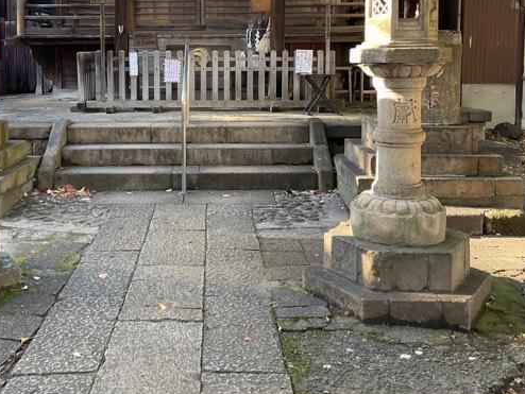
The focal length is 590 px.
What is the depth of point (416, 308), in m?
3.789
